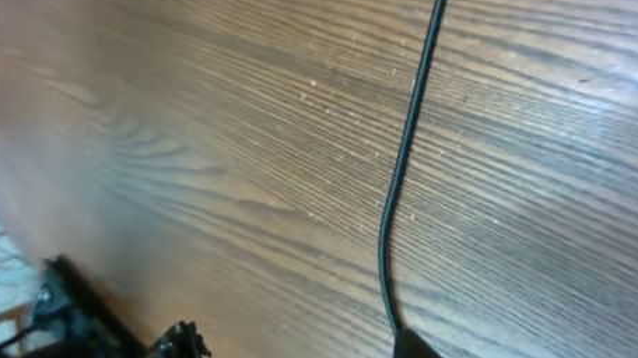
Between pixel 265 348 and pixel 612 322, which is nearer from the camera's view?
pixel 612 322

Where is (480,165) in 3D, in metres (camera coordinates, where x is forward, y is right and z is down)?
(0.218, 0.076, -0.006)

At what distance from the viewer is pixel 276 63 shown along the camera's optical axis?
28.7cm

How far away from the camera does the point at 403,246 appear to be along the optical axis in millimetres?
246

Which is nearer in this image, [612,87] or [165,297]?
[612,87]

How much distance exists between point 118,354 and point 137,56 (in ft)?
0.87

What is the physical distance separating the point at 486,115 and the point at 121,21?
322 mm

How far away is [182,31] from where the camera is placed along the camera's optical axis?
0.34 m

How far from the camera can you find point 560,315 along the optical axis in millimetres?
204

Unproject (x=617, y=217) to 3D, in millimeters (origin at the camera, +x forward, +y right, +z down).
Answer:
(187, 121, 16)

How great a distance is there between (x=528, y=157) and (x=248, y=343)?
0.23 metres

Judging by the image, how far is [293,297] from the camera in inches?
11.71

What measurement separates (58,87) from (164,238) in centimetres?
22.9

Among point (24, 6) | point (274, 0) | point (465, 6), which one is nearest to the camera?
point (465, 6)

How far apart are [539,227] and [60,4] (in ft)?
1.57

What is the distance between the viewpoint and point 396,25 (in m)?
0.24

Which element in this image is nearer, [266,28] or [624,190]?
[624,190]

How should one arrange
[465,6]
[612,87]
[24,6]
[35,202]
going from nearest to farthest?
[612,87], [465,6], [24,6], [35,202]

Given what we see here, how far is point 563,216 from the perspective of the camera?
0.653ft

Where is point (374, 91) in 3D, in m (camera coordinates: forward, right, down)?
(0.247, 0.030, -0.047)

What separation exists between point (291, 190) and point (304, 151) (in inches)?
1.08

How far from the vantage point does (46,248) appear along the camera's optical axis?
1.748 feet

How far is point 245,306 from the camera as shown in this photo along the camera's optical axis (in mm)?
327
